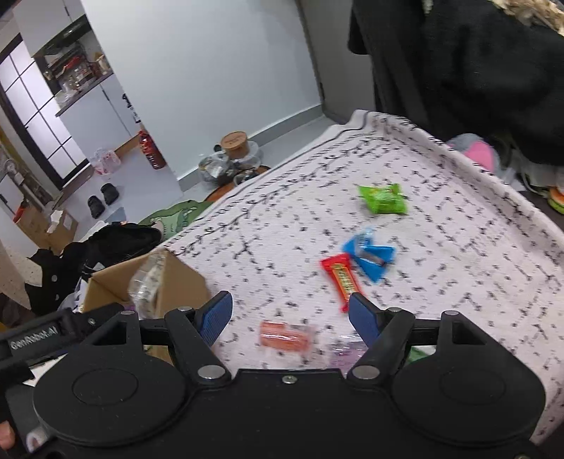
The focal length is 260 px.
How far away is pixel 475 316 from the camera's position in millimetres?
207

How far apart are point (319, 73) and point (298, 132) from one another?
354mm

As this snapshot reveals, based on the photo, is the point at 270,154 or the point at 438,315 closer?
the point at 438,315

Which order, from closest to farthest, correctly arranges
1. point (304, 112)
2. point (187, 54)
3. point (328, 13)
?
point (328, 13), point (187, 54), point (304, 112)

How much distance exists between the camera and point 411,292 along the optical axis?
251 mm

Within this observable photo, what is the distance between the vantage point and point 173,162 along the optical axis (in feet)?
4.06

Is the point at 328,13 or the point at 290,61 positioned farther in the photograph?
the point at 290,61

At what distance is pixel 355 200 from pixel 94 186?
237.3 cm

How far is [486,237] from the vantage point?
0.25 m

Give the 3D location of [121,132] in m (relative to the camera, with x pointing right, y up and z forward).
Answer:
(-1.495, 0.885, 1.873)

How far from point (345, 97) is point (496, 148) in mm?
1000

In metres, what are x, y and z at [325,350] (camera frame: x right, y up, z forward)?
(0.037, -0.120, 0.246)

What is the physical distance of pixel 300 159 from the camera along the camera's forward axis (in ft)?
1.41

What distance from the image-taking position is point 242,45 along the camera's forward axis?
3.275 ft

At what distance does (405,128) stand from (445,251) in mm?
201

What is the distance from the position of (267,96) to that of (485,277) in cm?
130.0

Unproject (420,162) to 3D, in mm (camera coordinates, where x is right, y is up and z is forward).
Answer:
(193, 102, 344)

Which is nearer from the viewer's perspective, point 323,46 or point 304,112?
point 323,46

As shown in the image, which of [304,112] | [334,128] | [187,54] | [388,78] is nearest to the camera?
[388,78]

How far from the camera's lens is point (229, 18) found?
879mm

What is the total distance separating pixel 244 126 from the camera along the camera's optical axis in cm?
129.2

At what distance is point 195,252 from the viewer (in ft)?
1.23

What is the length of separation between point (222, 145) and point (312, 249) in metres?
1.02
